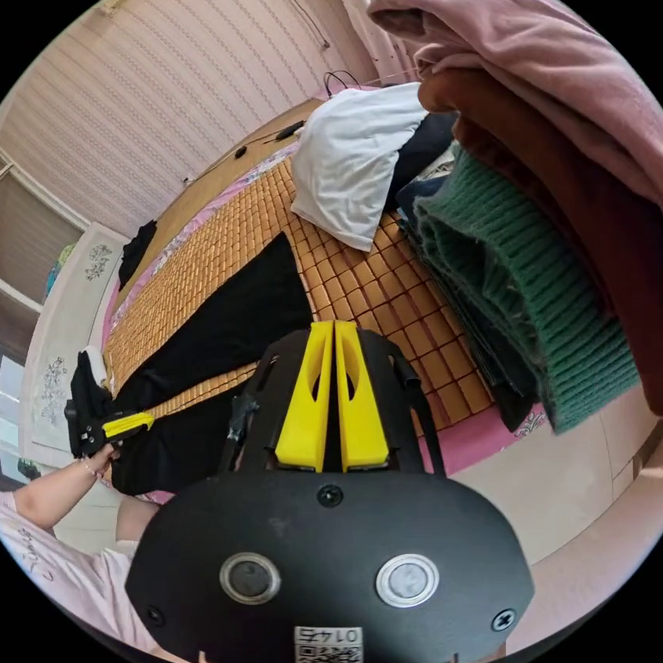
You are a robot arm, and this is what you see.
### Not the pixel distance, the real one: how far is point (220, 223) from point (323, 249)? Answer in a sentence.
The vector from point (220, 223) to point (323, 249) has a length of 48.4 centimetres.

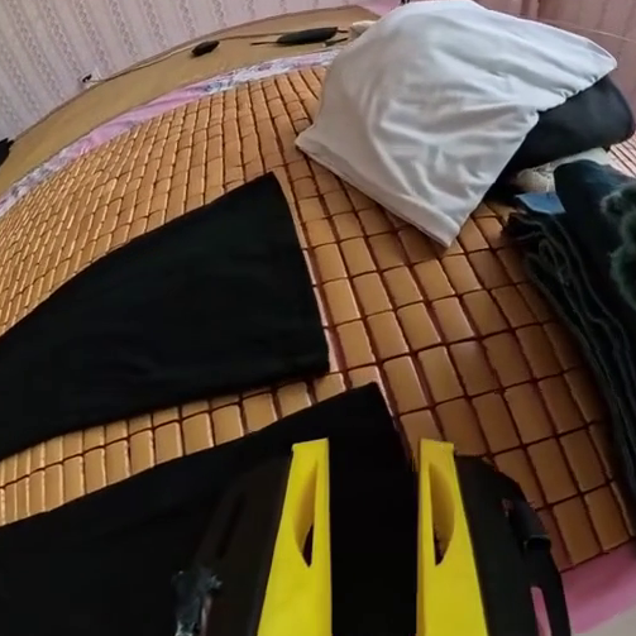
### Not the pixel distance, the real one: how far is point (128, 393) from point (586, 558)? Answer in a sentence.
The vector from point (128, 393) to point (586, 558) has a length of 33.2 centimetres.

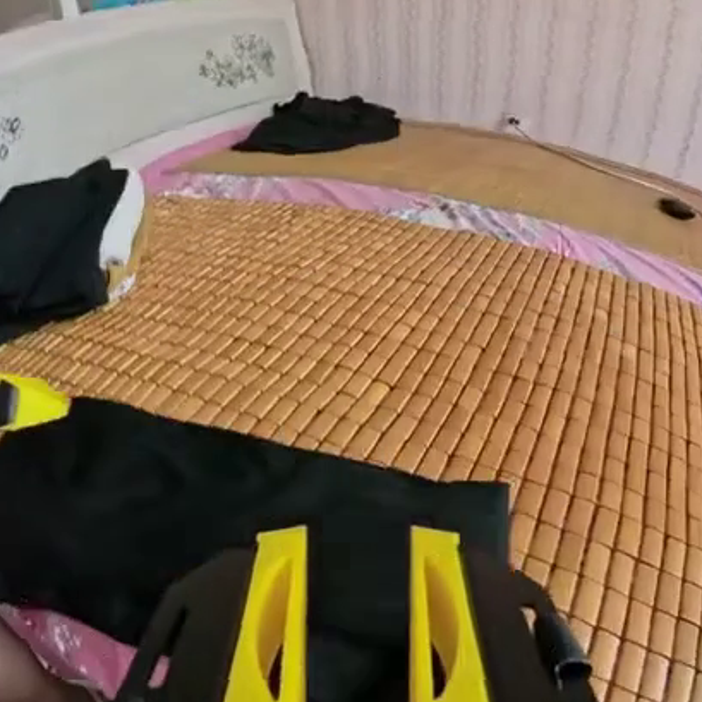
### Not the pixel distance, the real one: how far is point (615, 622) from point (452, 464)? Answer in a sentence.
The vector from point (615, 622) to point (452, 464) has a length of 20.1 centimetres.

